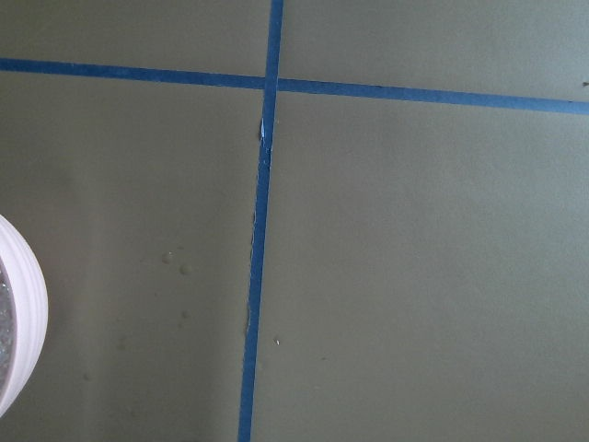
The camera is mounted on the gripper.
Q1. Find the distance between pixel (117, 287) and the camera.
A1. ~34.3 cm

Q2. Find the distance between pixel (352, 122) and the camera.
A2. ~34.9 cm

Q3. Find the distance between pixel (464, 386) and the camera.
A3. ~34.9 cm

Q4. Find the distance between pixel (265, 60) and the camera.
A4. ~34.8 cm

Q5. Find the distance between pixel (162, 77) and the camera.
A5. ~34.6 cm

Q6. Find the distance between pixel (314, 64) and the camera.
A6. ~34.9 cm

